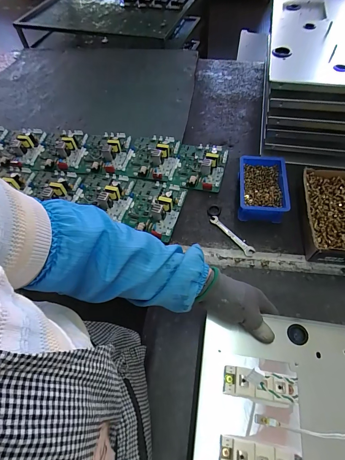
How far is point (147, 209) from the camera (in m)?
0.605
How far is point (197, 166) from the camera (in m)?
0.671
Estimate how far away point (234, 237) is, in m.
0.586
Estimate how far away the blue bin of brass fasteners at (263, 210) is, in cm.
61.6
